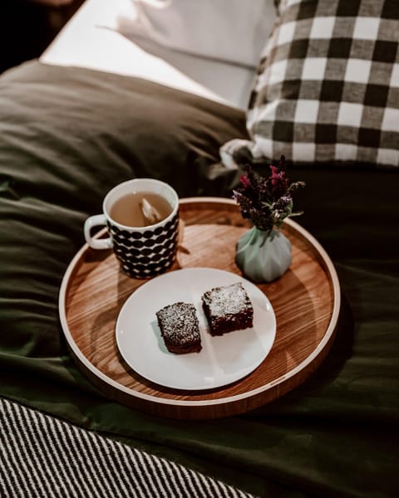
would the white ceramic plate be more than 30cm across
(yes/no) No
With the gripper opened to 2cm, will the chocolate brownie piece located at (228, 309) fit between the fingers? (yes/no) No
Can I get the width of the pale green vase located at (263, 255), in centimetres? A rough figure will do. 7
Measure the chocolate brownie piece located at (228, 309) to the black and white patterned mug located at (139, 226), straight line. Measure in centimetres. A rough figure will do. 16
